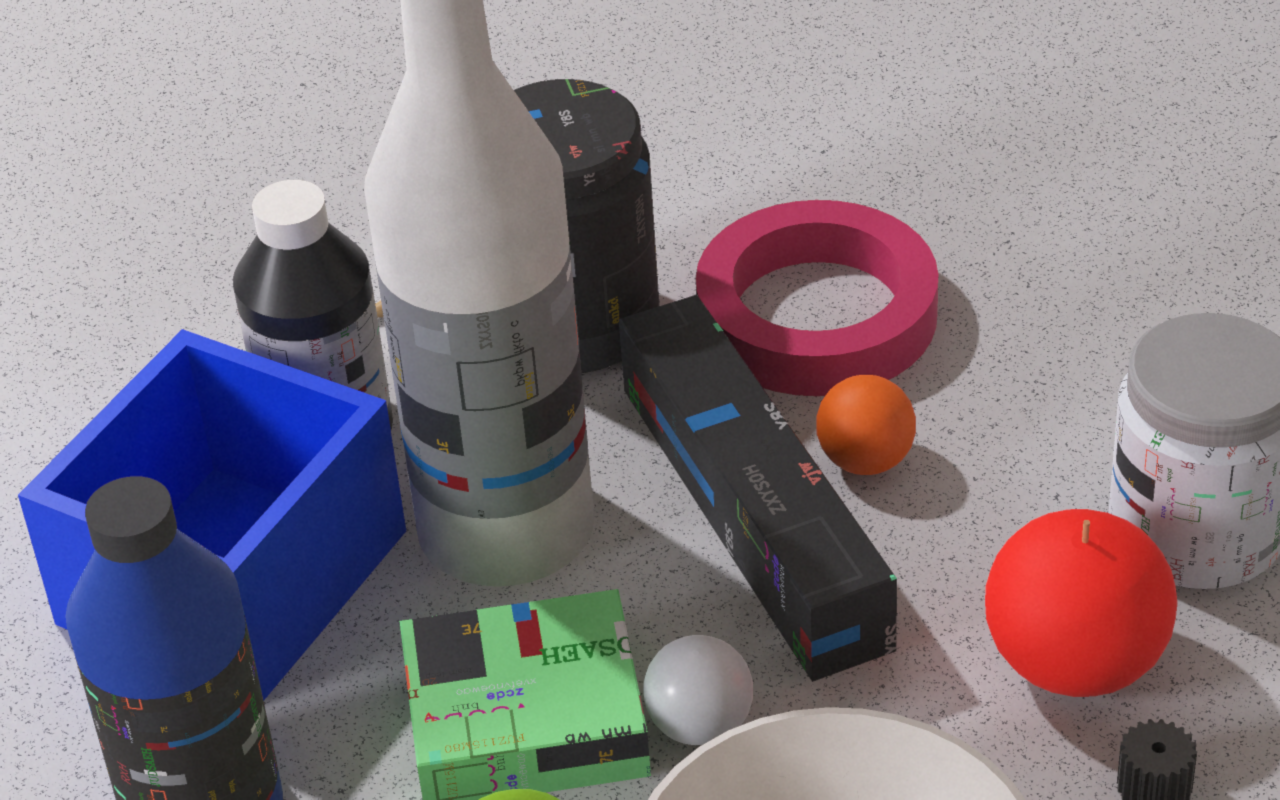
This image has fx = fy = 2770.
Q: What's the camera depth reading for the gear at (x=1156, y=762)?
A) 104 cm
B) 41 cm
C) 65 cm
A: A
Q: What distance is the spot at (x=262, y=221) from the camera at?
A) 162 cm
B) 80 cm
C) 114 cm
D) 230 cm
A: C
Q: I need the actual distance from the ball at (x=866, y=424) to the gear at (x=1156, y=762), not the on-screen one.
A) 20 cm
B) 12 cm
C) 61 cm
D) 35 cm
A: A
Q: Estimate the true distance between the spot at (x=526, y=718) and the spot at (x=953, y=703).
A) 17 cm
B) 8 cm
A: A
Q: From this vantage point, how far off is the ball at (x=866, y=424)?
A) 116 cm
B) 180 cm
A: A
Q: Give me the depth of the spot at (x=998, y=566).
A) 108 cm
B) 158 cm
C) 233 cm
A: A
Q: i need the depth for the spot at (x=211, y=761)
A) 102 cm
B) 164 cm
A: A
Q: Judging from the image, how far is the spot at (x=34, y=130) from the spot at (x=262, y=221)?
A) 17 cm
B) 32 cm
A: B
